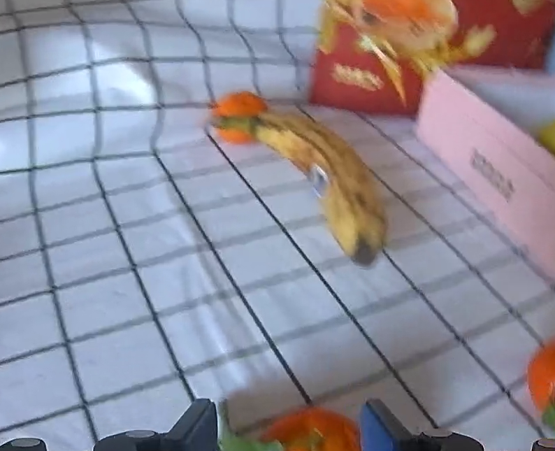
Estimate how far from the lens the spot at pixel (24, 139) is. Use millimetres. 320 mm
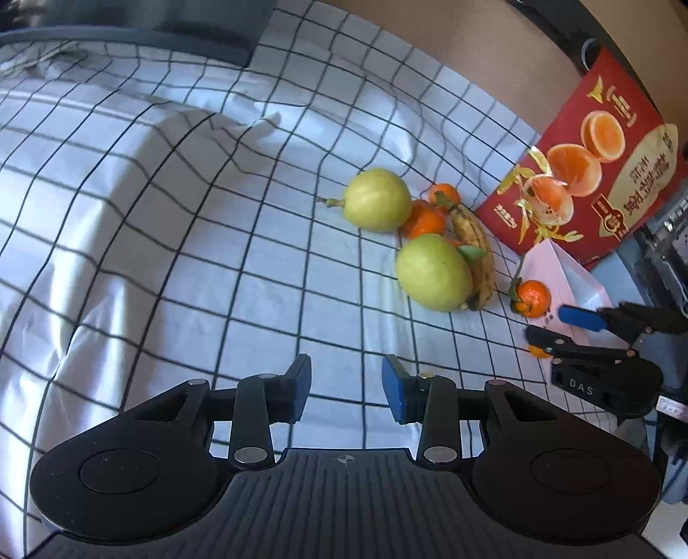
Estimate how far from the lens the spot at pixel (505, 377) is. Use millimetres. 275 mm
